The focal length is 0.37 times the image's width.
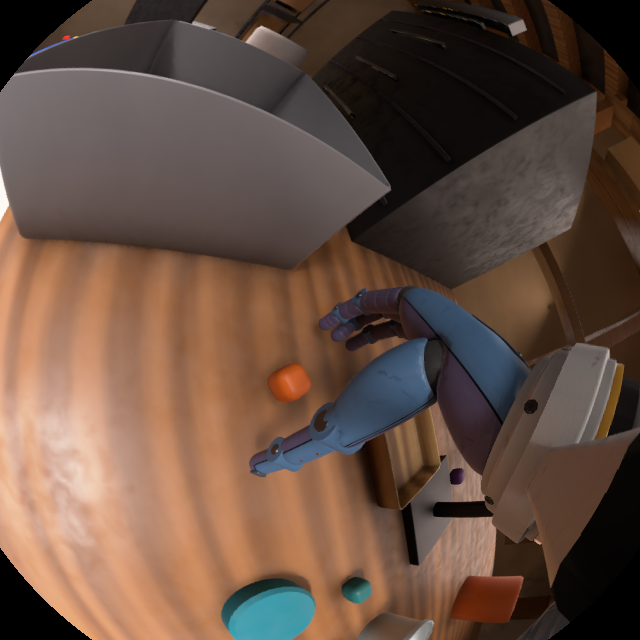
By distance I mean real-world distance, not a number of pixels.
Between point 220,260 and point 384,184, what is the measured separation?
169 mm

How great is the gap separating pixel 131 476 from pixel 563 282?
3.878 feet

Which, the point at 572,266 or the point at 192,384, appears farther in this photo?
the point at 572,266

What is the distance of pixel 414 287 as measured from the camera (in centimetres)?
12.9

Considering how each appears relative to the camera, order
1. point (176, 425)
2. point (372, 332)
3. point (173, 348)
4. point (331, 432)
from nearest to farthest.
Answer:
point (331, 432) < point (176, 425) < point (173, 348) < point (372, 332)

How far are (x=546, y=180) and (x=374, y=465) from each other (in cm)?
58.6

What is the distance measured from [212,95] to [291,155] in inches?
2.59

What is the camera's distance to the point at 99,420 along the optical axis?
0.336ft

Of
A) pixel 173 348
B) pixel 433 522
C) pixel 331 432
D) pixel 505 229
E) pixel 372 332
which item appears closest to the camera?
pixel 331 432

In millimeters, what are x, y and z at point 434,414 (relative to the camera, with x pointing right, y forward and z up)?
(217, 389, -179)

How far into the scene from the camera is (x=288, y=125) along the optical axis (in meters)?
0.105

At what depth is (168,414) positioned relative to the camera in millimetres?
140

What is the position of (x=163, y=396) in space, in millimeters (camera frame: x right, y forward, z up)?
(-116, 143, -57)

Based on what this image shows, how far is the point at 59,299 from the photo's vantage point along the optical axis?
102 mm

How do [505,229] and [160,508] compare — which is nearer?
[160,508]

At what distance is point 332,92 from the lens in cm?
40.4

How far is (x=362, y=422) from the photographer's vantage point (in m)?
0.088

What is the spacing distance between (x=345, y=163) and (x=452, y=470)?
53.6 centimetres

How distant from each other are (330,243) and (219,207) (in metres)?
0.227

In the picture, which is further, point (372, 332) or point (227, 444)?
point (372, 332)

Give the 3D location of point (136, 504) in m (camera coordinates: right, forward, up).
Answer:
(-0.129, 0.093, -0.130)

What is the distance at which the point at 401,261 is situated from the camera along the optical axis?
1.684 feet

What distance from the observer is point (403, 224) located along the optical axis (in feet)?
1.235
